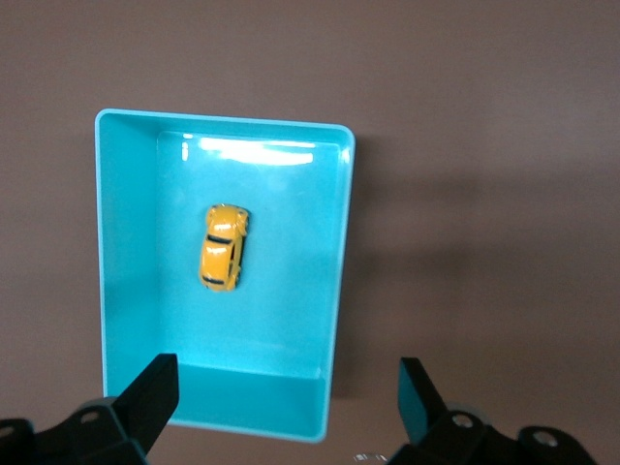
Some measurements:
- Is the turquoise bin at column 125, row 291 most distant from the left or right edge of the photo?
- right
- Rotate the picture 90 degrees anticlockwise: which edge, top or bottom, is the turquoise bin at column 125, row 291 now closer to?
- bottom
